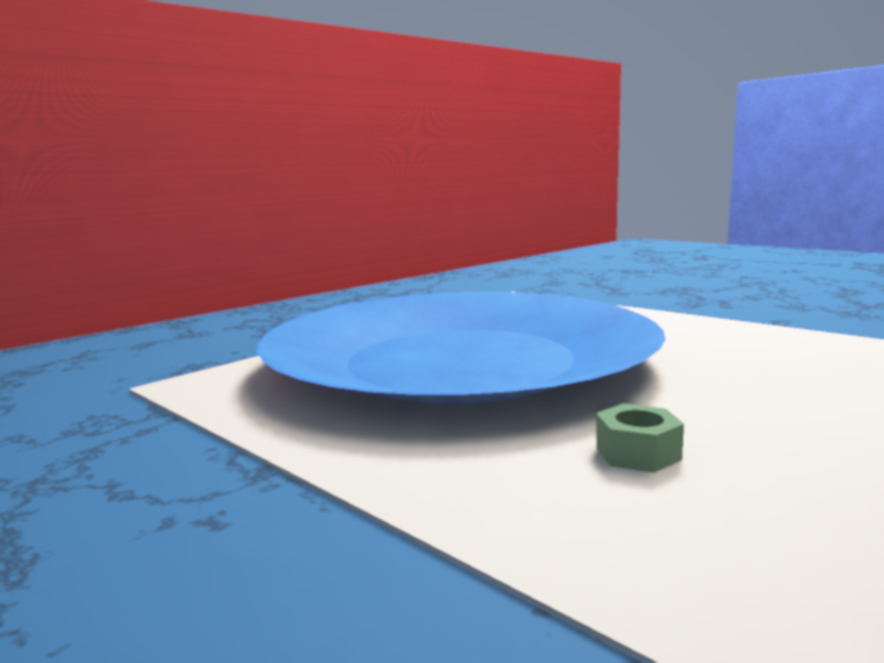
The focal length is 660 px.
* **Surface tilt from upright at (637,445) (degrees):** 0
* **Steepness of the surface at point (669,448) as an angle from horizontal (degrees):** 90
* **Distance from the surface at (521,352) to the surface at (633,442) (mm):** 171
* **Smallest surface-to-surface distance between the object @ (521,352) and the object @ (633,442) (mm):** 22
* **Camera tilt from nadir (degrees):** 76
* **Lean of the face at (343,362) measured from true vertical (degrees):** 74
